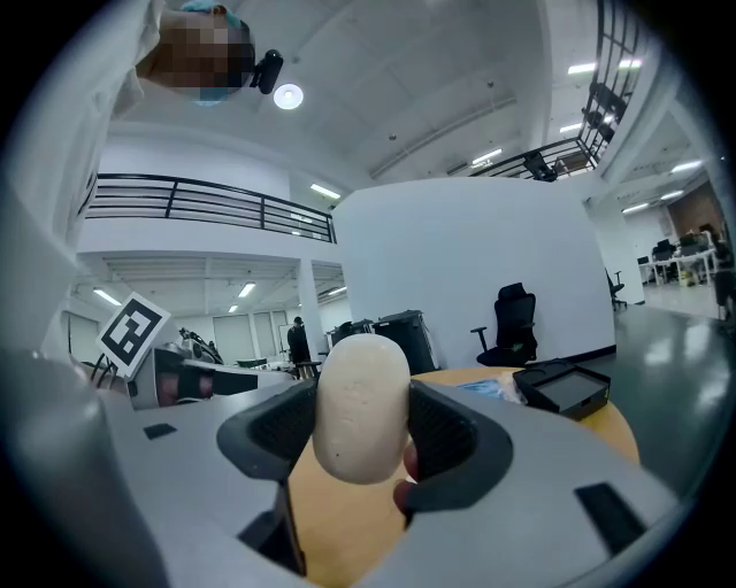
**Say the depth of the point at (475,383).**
0.543 m.

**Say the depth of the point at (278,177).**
3.083 m.

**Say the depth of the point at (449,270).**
2.113 m.

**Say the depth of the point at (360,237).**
3.007 m.

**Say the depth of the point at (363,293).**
2.998 m.

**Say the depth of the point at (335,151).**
4.091 m.

